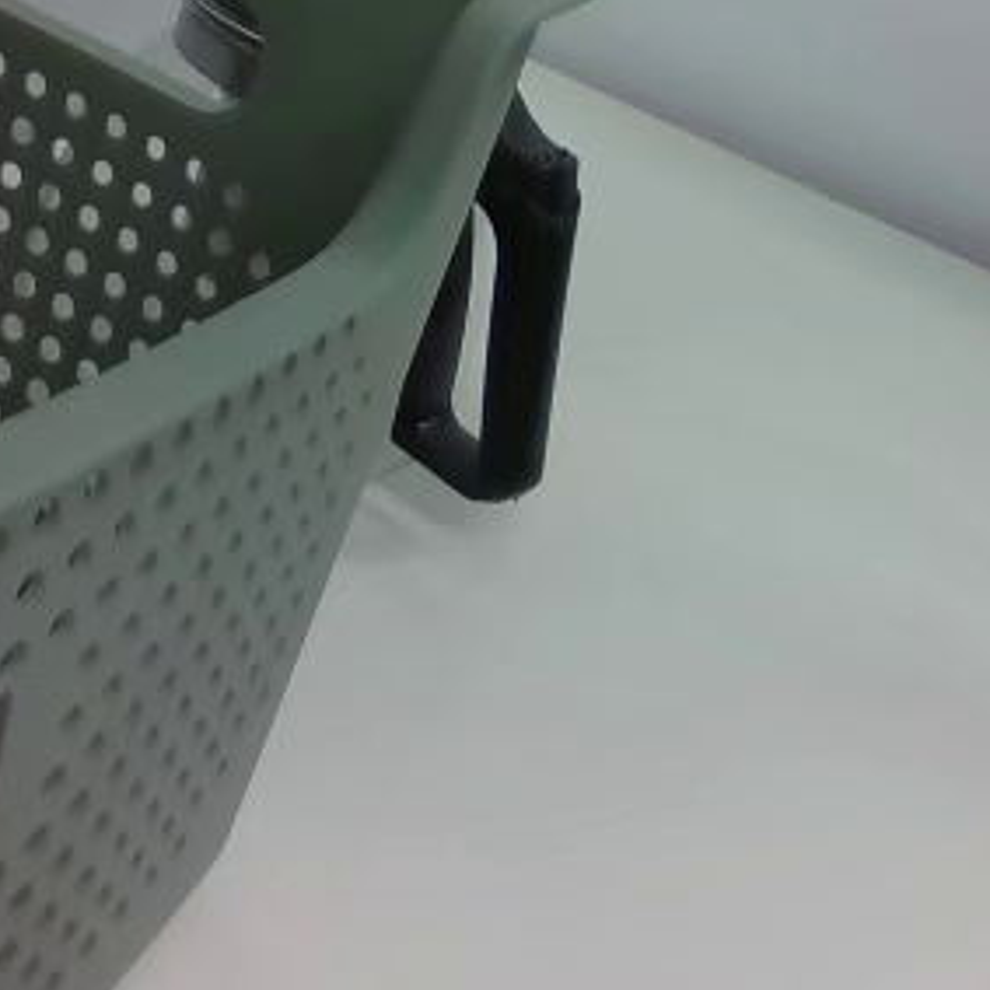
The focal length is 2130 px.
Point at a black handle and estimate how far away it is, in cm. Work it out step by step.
Position in the image: (529, 190)
Opposite edges: (457, 491), (546, 138)
Span in pixels = sqrt((546 - 457)**2 + (491 - 138)**2) = 364 px
Real span ~ 9.4 cm
Depth = focal length * real span / span in pixels = 2130 * 9.4 / 364 = 55.0 cm
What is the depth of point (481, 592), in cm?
53.7
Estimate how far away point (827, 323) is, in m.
0.781
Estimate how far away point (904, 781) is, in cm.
51.9
